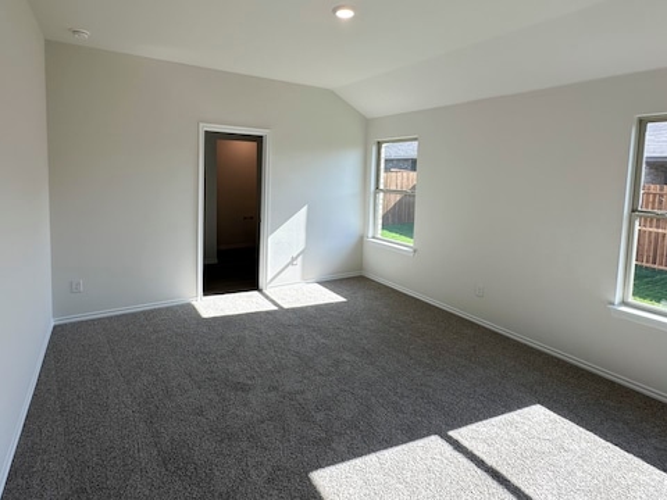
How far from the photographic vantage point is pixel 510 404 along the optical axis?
3101 mm

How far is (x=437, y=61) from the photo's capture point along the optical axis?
425 centimetres

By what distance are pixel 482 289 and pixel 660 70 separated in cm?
230

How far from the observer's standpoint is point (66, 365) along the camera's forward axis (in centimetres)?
343

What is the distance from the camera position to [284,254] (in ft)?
19.0

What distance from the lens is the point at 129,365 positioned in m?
3.47

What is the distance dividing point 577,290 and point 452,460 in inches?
79.4

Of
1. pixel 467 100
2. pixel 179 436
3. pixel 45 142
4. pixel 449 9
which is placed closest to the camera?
pixel 179 436

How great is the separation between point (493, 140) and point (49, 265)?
424 centimetres

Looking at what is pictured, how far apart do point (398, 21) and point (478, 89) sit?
138cm

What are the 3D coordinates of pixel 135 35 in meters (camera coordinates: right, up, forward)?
(-1.63, 1.77, 3.81)

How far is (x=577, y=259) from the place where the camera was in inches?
149

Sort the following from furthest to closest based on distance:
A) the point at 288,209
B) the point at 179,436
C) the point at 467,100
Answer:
the point at 288,209
the point at 467,100
the point at 179,436

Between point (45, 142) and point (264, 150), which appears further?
point (264, 150)

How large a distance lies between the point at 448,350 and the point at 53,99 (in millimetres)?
4076

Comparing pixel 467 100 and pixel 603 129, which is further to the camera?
pixel 467 100

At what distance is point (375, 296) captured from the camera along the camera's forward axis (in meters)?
5.56

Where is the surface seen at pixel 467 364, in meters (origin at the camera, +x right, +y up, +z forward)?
(1.06, -0.91, 3.73)

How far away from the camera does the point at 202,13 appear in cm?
326

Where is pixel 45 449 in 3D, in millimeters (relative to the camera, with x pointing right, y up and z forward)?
(-1523, -1054, 2431)

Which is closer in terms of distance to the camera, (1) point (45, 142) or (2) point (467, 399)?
(2) point (467, 399)

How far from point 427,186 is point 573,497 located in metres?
3.60

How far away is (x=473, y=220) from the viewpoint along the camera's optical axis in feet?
15.5
